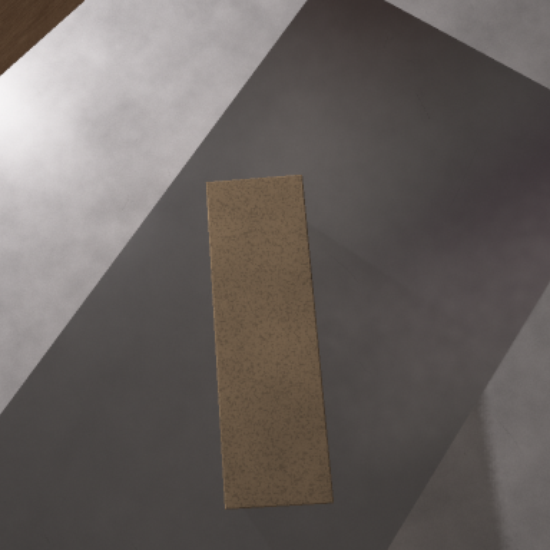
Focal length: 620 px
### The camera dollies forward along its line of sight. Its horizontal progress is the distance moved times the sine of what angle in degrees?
About 13 deg.

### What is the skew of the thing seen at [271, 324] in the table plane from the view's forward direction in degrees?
About 9 deg.

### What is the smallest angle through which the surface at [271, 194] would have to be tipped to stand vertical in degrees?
About 90 deg.

